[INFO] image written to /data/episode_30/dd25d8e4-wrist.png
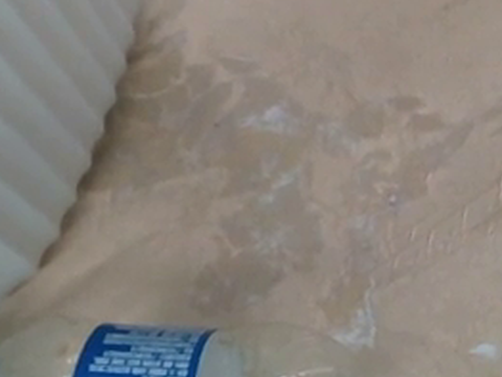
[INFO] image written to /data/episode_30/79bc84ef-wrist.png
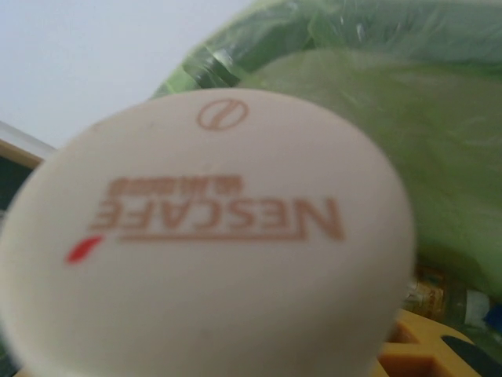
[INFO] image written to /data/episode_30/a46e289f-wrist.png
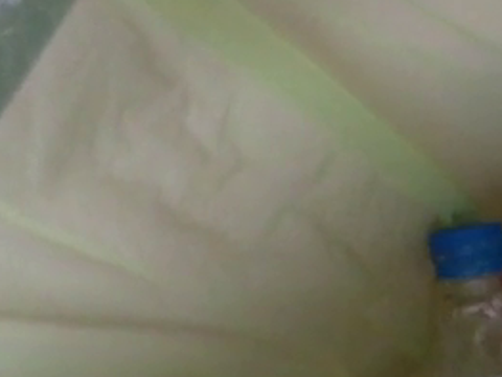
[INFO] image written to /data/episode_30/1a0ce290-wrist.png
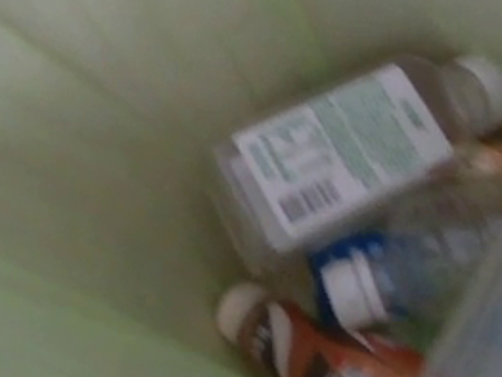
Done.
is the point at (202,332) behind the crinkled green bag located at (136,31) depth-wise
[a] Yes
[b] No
[a] Yes
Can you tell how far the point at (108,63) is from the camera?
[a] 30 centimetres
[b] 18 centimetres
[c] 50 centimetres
[a] 30 centimetres
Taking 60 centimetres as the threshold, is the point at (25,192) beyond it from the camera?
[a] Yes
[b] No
[b] No
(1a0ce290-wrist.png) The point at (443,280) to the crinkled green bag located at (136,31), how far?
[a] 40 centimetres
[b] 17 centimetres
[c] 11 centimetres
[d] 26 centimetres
[b] 17 centimetres
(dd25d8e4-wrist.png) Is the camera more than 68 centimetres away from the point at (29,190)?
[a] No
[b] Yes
[a] No
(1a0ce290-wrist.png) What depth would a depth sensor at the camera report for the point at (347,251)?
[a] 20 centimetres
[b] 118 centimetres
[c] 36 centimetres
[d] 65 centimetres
[c] 36 centimetres
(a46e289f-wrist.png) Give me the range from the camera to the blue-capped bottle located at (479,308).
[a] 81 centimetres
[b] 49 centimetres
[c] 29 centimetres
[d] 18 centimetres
[c] 29 centimetres
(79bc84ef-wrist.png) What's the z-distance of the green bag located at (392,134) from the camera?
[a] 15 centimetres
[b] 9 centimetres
[a] 15 centimetres
